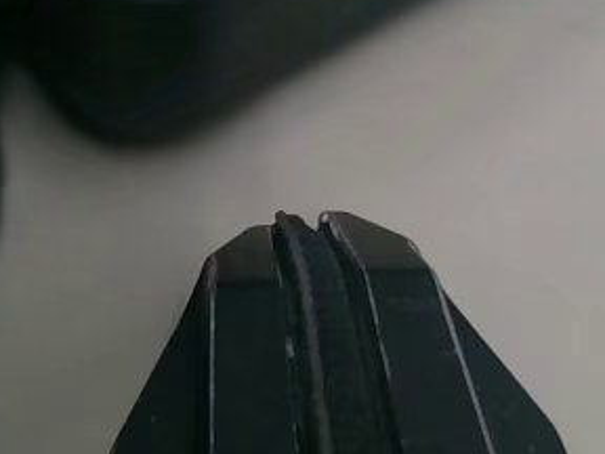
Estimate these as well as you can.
farther from lens, the table at x=320, y=137 or point x=435, y=406 ... The table at x=320, y=137.
point x=314, y=68 depth ... 120 mm.
measured distance point x=435, y=406 to the table at x=320, y=137 ... 56 mm.
point x=145, y=255 distance from lens ... 101 mm.
distance from camera to point x=232, y=87 ... 109 mm.
